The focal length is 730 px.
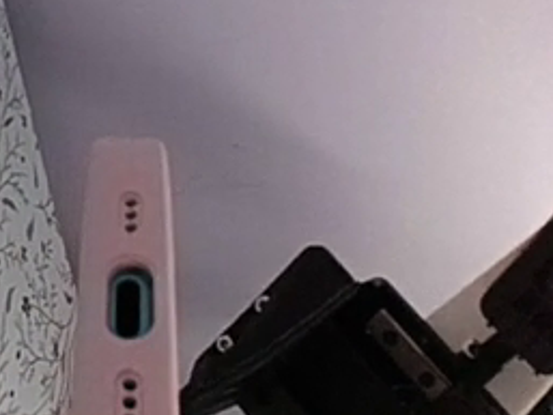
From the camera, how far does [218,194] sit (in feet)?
2.52

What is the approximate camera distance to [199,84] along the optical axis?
28.62 inches

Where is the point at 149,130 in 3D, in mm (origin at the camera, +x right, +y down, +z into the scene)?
(-129, -79, 738)

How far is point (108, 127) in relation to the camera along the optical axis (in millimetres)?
733

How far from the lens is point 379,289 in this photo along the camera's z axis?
257 mm

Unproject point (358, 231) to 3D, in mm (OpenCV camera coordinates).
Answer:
(89, 26, 798)

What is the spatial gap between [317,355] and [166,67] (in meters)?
0.51

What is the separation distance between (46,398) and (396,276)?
0.41 metres

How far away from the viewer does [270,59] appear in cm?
72.4

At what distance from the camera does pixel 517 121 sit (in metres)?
0.77

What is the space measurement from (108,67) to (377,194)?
31.2 centimetres

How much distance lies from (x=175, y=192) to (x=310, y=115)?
0.531 ft

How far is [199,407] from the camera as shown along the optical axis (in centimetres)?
19.9

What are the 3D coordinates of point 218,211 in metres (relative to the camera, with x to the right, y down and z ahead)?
(-0.061, 0.004, 0.776)

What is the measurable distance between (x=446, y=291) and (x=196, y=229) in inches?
11.65

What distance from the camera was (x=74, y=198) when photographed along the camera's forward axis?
0.75 meters

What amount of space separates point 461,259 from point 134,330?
773 mm

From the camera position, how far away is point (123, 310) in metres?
0.09
